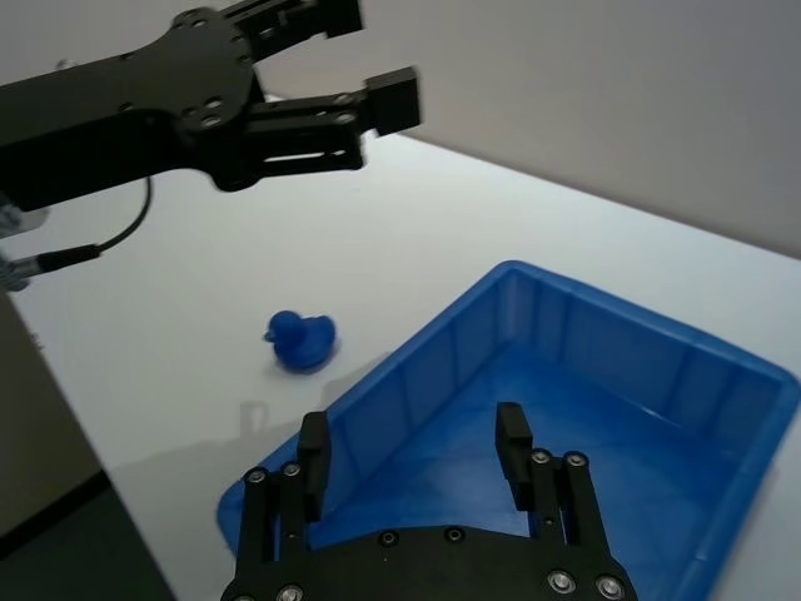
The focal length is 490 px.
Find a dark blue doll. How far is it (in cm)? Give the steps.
Location: (299, 341)
Edges: (265, 338), (335, 348)
Span in pixels = √((335 - 265)² + (348 - 338)²) = 71 px
Real span ≈ 5.3 cm
Depth = focal length × real span / span in pixels = 490 × 5.3 / 71 = 36.6 cm
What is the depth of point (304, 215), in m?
0.556
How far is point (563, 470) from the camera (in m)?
0.145
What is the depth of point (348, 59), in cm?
69.6
